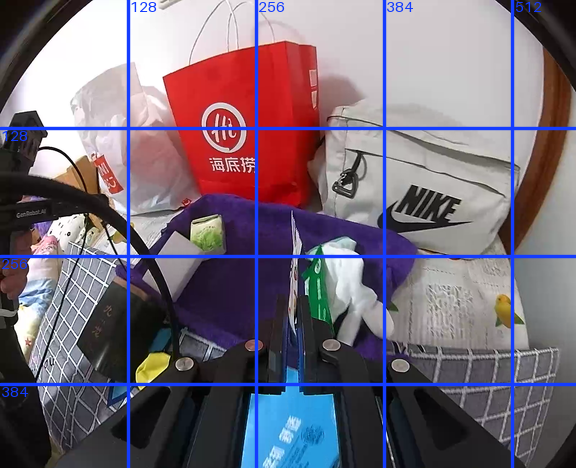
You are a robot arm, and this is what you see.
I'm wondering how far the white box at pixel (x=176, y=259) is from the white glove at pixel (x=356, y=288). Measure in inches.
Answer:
8.7 in
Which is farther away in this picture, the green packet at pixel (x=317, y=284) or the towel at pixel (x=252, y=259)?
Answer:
The towel
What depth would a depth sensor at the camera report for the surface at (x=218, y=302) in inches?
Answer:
10.4 in
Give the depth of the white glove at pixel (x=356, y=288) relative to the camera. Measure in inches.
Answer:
8.7 in
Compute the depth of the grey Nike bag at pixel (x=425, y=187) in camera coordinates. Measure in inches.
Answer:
9.7 in
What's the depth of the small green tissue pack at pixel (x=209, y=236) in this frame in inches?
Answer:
12.4 in
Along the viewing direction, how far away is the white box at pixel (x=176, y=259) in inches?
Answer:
10.2 in
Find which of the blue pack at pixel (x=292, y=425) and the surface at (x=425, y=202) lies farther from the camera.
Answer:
The surface at (x=425, y=202)
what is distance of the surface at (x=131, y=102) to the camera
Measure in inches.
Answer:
10.0 in
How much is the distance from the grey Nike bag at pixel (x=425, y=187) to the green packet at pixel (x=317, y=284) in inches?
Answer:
7.4 in
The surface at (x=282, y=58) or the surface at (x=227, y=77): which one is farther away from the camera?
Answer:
The surface at (x=227, y=77)
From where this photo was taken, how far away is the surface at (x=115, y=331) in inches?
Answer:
7.0 in
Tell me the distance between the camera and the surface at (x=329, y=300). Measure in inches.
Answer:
8.7 in
